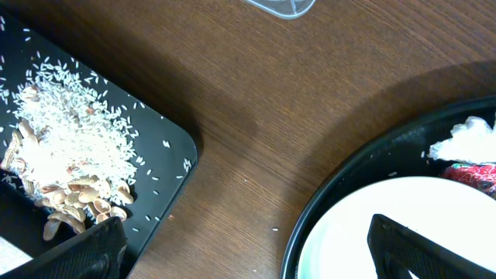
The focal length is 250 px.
Operator: Sideways adjustment for the tray seen at column 23, row 220? No need to be exact.
Robot: Left 23 cm.
Operator: How far is the fingertip position from the plate seen at column 438, row 206? No need to be exact.
Robot: 21 cm.
Operator: Along the approach direction, how far is the tray seen at column 23, row 220 past the fingertips? No need to be exact.
Robot: 12 cm.
